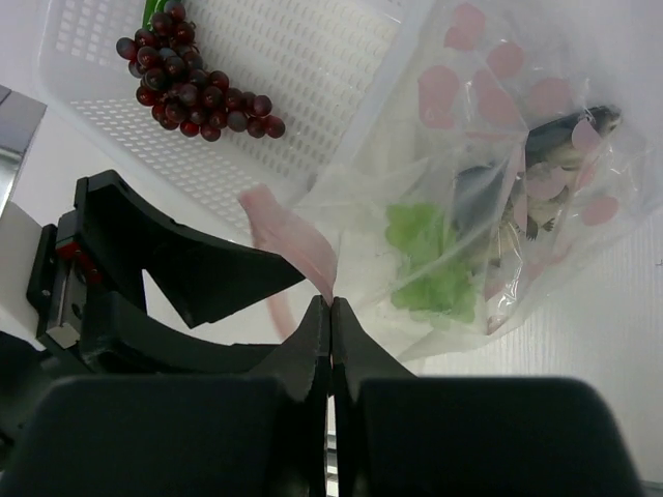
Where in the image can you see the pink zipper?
(292,239)

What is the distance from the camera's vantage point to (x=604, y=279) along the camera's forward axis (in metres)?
0.328

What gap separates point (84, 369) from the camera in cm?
13.5

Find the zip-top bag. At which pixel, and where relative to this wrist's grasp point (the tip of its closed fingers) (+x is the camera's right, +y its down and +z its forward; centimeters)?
(498, 61), offset (13.6, -17.7, 18.2)

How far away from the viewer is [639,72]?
29.9 cm

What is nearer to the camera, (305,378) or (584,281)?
(305,378)

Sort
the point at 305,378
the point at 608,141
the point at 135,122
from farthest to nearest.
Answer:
the point at 135,122
the point at 608,141
the point at 305,378

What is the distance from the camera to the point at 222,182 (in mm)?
396

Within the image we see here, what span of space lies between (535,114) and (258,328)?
352 mm

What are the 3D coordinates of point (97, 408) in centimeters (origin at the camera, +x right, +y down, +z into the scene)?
(-1.9, 1.3, 3.3)

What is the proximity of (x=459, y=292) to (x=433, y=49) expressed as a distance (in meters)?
0.208

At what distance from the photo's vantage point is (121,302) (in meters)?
0.121

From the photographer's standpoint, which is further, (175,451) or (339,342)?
(339,342)

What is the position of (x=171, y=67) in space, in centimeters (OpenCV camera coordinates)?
(-15.5, -17.5, 38.1)

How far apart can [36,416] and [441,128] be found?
363mm

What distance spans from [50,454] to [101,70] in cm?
51.0

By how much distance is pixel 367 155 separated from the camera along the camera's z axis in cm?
36.9

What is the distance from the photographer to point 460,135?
34.7 cm

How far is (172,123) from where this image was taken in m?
0.401
